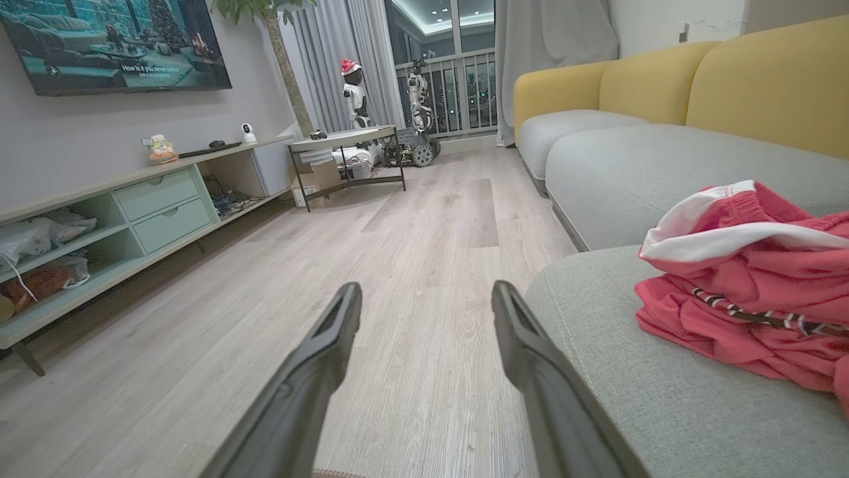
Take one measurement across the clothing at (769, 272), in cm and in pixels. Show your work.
True size ≈ 13.1 cm
Edges: (731, 363), (797, 206)
Size in pixels = √((797 - 731)² + (363 - 206)²) = 170 px
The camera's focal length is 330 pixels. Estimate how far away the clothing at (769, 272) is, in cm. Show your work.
Depth = focal length · true size / size in pixels = 330 · 13.1 / 170 = 25.4 cm
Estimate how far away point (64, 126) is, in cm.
142.2
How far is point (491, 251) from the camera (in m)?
1.360
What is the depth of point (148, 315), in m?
1.329
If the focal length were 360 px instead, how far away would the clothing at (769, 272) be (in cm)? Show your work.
Depth = focal length · true size / size in pixels = 360 · 13.1 / 170 = 27.7 cm
